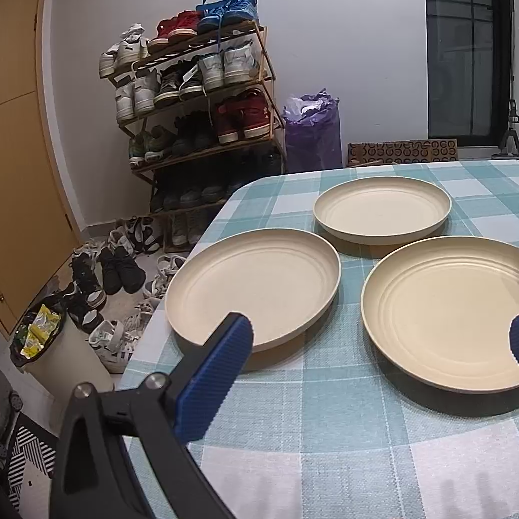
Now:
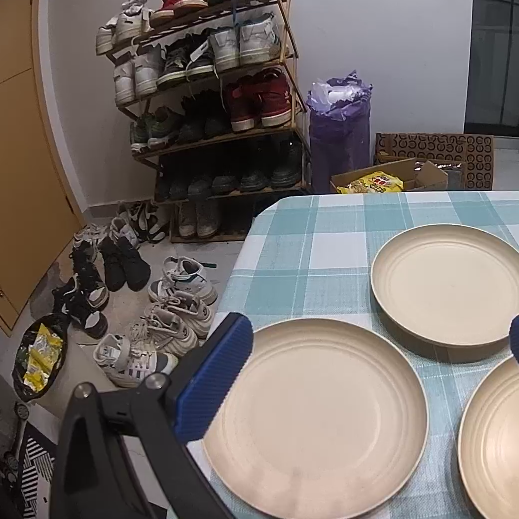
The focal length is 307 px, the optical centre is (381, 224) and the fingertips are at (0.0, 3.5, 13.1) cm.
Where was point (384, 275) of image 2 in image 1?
[326, 208]
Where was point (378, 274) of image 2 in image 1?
[321, 208]
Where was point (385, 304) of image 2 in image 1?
[323, 224]
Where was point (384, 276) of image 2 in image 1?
[326, 209]
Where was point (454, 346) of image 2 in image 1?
[373, 239]
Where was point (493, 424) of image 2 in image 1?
[401, 292]
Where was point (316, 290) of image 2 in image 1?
[273, 225]
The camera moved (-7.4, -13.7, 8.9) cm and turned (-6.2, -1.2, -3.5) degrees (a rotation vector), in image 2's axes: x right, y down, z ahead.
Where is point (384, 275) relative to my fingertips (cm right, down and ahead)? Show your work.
Same point in image 1: (326, 208)
Lens distortion: small
Corrected for the turn = (326, 208) rotated by (6.2, 1.2, 3.5) degrees = (334, 171)
Parallax in y = 171 − 275 = -104 px
Pixels from centre = 171 − 224 = -53 px
Depth = (focal length × move down − pixels from centre × move ahead) ÷ parallax = (307 × (-13.7) − (-53) × 8.9) ÷ (-104) = (-4205.9 − (-471.7)) ÷ (-104) = -3734.2 ÷ (-104) = 35.9 cm
Right of the camera = (x − centre x) × depth ÷ focal length = (384 − 381) × 35.9 ÷ 307 = 0.4 cm
Down from the camera = (y − centre y) × depth ÷ focal length = (275 − 224) × 35.9 ÷ 307 = 6.0 cm
From the fingertips = (right, down, depth) − fingertips = (0.4, 6.0, 35.9) − (0.0, 3.5, 13.1) = (0.4, 2.5, 22.8) cm
If I closed now, would that point be between the fingertips? no
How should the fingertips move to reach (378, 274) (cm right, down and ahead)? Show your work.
Same point in image 1: (321, 208)
Lens distortion: small
Corrected for the turn = (321, 208) rotated by (6.2, 1.2, 3.5) degrees = (329, 171)
Parallax in y = 171 − 274 = -103 px
Pixels from centre = 171 − 224 = -53 px
Depth = (focal length × move down − pixels from centre × move ahead) ÷ parallax = (307 × (-13.7) − (-53) × 8.9) ÷ (-103) = (-4205.9 − (-471.7)) ÷ (-103) = -3734.2 ÷ (-103) = 36.3 cm
Right of the camera = (x − centre x) × depth ÷ focal length = (378 − 381) × 36.3 ÷ 307 = -0.4 cm
Down from the camera = (y − centre y) × depth ÷ focal length = (274 − 224) × 36.3 ÷ 307 = 5.9 cm
From the fingertips = (right, down, depth) − fingertips = (-0.4, 5.9, 36.3) − (0.0, 3.5, 13.1) = (-0.4, 2.4, 23.2) cm
If I closed now, would that point be between the fingertips? no
